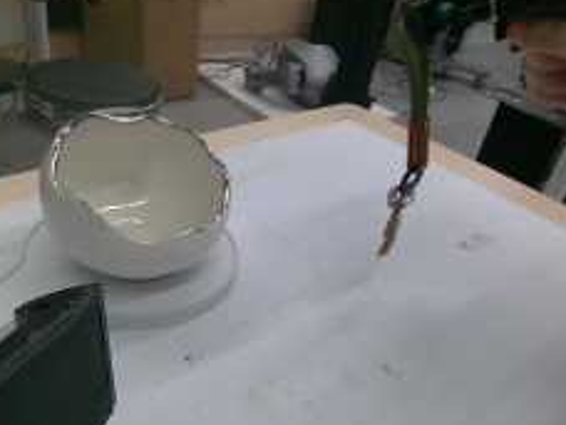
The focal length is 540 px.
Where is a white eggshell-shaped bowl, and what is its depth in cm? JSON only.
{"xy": [135, 192], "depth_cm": 43.9}
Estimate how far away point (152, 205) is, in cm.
43.9
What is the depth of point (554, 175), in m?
2.114
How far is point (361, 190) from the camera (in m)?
0.633
